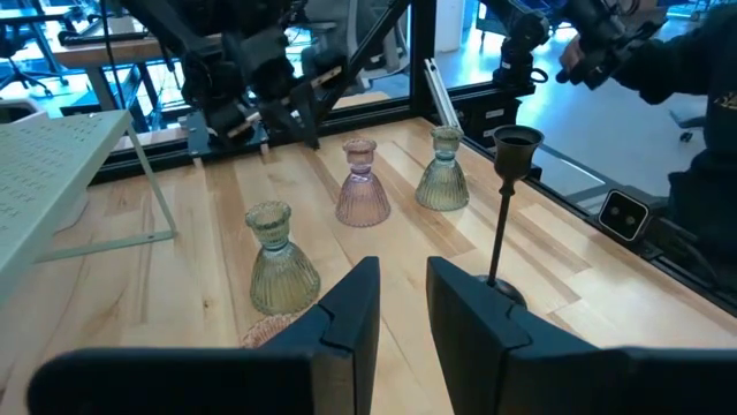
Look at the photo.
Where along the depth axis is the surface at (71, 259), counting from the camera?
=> Around 42.6 centimeters.
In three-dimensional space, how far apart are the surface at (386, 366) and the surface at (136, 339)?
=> Around 22.6 centimeters.
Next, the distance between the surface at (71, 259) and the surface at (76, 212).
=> Around 11.0 centimeters.
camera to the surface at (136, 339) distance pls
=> Around 33.2 centimeters.
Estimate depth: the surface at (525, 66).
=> Around 77.3 centimeters.
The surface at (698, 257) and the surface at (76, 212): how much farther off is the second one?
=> Around 15.6 centimeters.
